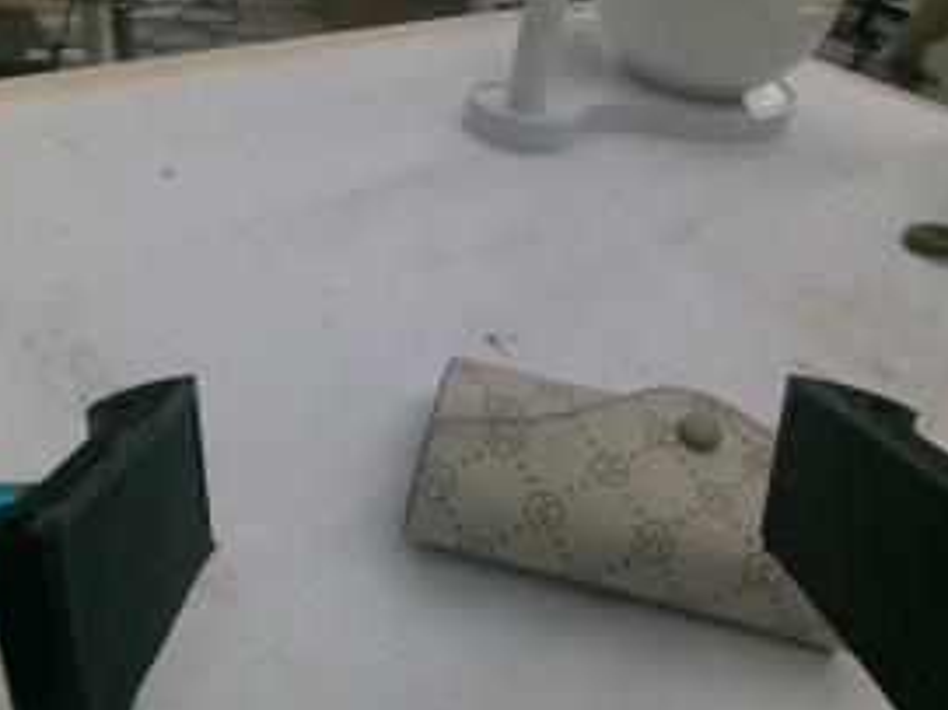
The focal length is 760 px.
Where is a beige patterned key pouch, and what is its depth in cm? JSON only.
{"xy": [596, 487], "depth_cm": 17.0}
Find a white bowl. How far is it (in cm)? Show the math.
Position in the image: (704, 43)
Opposite edges: (613, 45), (816, 45)
Size in the image = 816 - 613 = 203 px
True size ≈ 10.5 cm
Distance = focal length * true size / size in the image = 760 * 10.5 / 203 = 39.3 cm
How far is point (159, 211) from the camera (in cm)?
28.6
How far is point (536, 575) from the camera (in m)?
0.18
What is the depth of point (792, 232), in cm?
35.5
